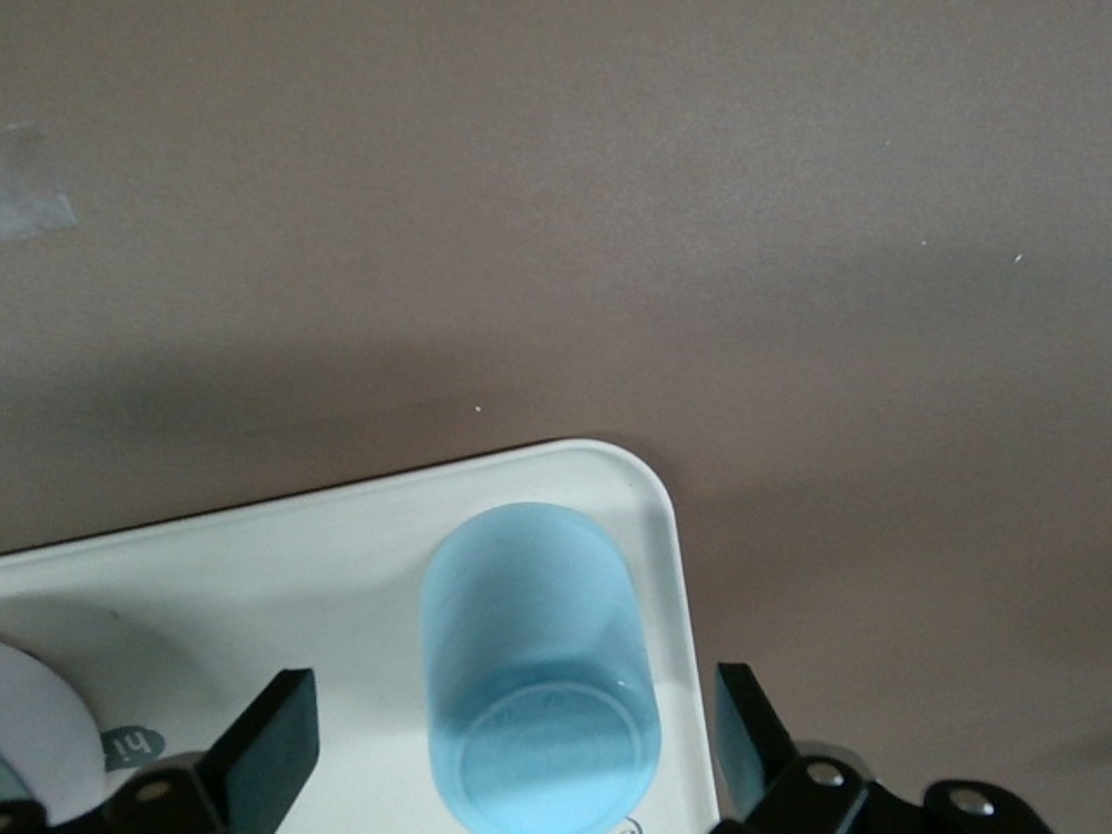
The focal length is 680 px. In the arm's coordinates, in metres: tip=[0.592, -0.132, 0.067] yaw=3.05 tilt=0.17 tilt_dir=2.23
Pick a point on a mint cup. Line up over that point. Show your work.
Mint cup: pixel (539, 681)
Where the gripper would land: (519, 679)
Offset right in the picture ≈ 0.003 m
Offset up in the picture ≈ 0.008 m
Picture right, in the arm's axes = (cos(yaw), sin(yaw)) = (cos(3.05), sin(3.05)) = (-0.996, 0.091)
Picture up, in the arm's axes = (-sin(yaw), cos(yaw)) = (-0.091, -0.996)
Move = offset right * picture right + offset up * picture up = 0.003 * (-0.996, 0.091) + 0.008 * (-0.091, -0.996) = (-0.004, -0.008) m
New position = tip + move = (0.592, -0.132) + (-0.004, -0.008) = (0.588, -0.140) m
Distance to move = sqrt((-0.004)^2 + (-0.008)^2) = 0.009 m
Lined up to begin with (within 0.02 m)? 0.009 < 0.02, so yes
